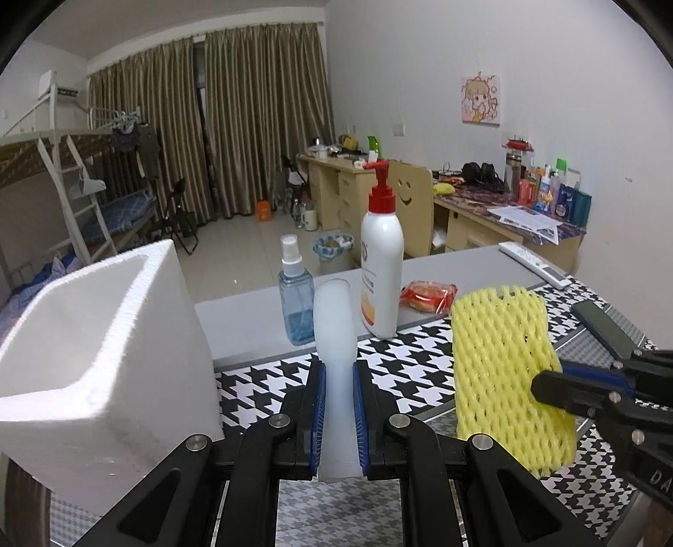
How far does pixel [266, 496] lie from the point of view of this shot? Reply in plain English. Seen from the camera, pixel [266, 496] lies at a depth of 1.8 in.
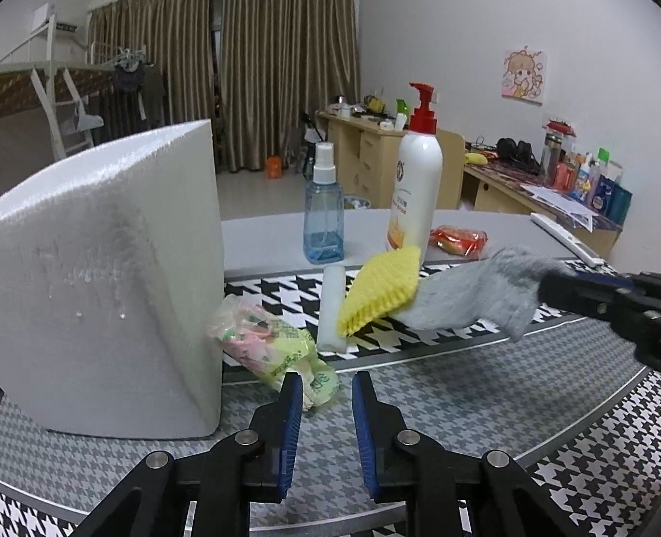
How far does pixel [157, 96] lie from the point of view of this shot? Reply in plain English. Seen from the camera, pixel [157, 96] lies at a depth of 100.1 in.
